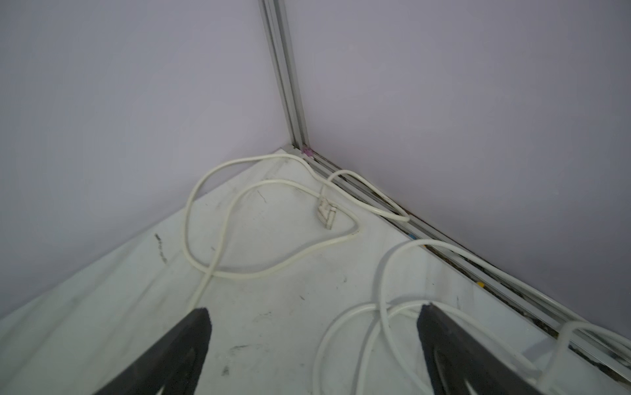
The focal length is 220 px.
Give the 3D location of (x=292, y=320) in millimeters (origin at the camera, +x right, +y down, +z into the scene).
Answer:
(-20, 140, 257)

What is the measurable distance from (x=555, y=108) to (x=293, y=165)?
348 millimetres

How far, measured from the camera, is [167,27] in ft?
1.046

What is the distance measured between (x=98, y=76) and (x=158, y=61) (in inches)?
2.97

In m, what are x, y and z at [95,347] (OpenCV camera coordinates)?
(-0.259, 0.177, 0.268)

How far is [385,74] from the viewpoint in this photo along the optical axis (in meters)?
0.296

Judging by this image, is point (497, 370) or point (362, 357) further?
point (362, 357)

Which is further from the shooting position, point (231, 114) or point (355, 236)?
point (231, 114)

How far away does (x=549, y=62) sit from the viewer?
0.585 ft

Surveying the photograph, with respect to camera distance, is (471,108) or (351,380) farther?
(471,108)

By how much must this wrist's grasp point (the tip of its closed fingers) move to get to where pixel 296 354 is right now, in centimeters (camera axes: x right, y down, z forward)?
(-1.4, 11.0, 14.1)

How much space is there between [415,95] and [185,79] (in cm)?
34.7

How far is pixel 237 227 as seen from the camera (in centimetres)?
36.2

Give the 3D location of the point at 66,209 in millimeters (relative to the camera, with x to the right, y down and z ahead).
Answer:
(-365, 26, 332)

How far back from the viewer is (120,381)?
63 millimetres

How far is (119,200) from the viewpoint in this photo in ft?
1.222

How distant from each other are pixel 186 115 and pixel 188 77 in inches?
2.24

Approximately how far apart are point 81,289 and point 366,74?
1.668 ft

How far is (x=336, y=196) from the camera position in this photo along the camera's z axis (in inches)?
14.57

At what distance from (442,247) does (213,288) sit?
309 millimetres

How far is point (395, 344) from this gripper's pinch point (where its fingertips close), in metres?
0.185

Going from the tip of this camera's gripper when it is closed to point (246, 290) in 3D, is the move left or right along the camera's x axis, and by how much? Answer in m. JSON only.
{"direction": "left", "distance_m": 0.082}

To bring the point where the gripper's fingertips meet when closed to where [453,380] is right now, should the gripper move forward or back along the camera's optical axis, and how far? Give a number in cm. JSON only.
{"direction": "back", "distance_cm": 2.0}

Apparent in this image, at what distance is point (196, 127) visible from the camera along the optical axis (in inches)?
15.79

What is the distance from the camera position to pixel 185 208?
0.404m

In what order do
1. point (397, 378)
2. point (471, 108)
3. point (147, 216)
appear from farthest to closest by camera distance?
point (147, 216) > point (471, 108) > point (397, 378)

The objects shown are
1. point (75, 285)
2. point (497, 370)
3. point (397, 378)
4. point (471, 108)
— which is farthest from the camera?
point (75, 285)
